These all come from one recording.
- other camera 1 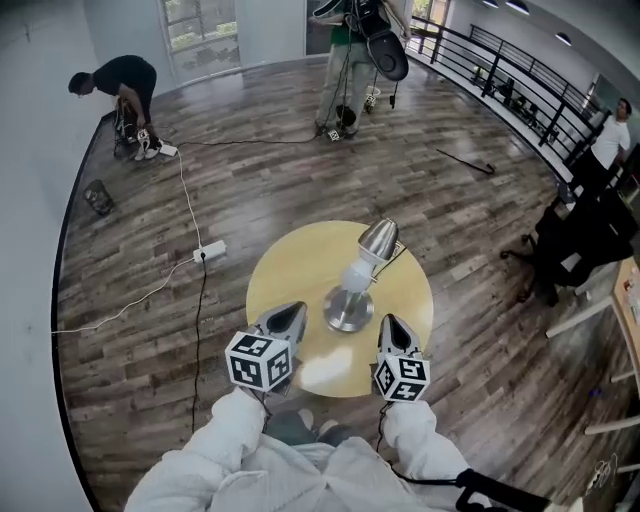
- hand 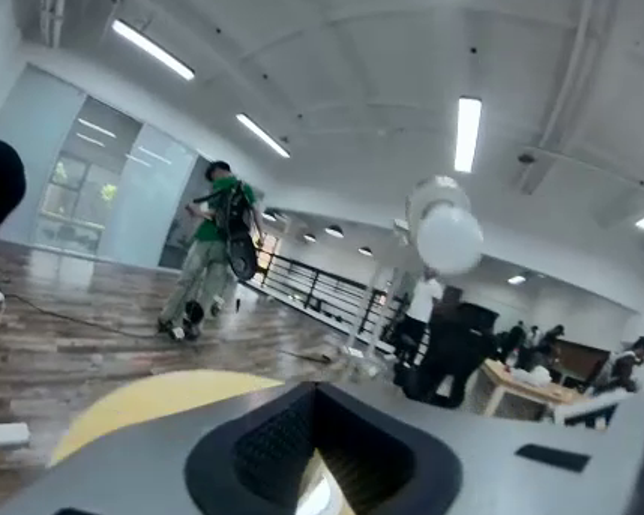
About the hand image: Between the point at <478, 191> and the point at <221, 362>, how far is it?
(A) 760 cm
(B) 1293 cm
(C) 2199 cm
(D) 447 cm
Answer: D
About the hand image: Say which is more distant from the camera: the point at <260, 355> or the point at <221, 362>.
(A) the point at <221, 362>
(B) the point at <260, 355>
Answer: B
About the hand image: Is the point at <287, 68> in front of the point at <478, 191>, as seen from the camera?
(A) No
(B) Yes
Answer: B
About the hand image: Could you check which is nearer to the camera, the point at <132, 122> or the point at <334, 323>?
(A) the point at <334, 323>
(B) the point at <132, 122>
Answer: B
